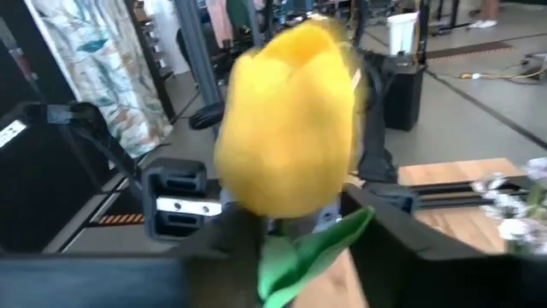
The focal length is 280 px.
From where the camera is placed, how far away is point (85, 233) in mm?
2258

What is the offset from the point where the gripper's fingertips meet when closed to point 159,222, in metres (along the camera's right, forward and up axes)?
(-0.088, 0.080, -0.029)

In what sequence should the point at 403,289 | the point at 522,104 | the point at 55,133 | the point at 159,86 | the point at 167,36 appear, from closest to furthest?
1. the point at 403,289
2. the point at 55,133
3. the point at 522,104
4. the point at 159,86
5. the point at 167,36

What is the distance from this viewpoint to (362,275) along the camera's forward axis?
0.089m

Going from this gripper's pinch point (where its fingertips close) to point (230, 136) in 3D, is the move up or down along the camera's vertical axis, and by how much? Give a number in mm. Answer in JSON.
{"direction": "up", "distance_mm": 23}

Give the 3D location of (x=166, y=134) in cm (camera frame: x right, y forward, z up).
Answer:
(-136.6, 357.6, 23.1)

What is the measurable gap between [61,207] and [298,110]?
286.8 cm

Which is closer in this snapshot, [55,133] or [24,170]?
[24,170]

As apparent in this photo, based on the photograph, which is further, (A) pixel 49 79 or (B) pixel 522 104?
(B) pixel 522 104

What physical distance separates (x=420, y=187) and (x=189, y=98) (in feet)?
13.454

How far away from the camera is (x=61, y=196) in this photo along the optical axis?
2301 millimetres

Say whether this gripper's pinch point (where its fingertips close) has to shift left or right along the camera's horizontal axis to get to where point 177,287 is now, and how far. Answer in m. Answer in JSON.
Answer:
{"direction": "left", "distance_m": 0.022}

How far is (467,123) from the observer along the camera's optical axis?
8.639 ft

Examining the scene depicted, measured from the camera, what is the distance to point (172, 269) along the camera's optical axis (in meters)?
0.033

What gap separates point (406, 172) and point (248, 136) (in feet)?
2.874

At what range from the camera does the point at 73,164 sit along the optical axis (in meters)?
2.419

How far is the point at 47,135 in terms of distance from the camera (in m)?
2.189

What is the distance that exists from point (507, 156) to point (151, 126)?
3455 mm

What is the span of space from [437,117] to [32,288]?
3.302 metres

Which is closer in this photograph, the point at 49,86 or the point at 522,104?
the point at 49,86

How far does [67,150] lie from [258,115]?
288.9cm

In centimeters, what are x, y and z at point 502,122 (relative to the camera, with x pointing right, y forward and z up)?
(211.8, 254.0, 27.5)

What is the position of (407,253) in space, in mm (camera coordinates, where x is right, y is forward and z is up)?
(32, 66, -24)

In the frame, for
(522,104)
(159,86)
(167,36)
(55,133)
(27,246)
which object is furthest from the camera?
(167,36)

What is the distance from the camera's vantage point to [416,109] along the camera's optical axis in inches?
106.33

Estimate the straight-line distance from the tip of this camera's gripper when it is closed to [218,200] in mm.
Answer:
93

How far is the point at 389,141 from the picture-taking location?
2606mm
